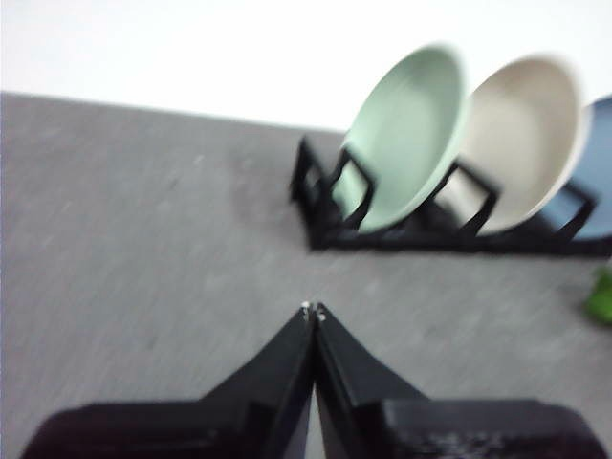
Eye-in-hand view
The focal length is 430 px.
<question>If you stood in front of the camera facing into its lens, which hand would be on the side of the green plate at (x=404, y=134): right or left?</question>
<answer>Left</answer>
<question>If each half of the frame held a separate inventory, which half's inventory, left or right, would be missing the rack at (x=430, y=229)?</question>
<answer>Left</answer>
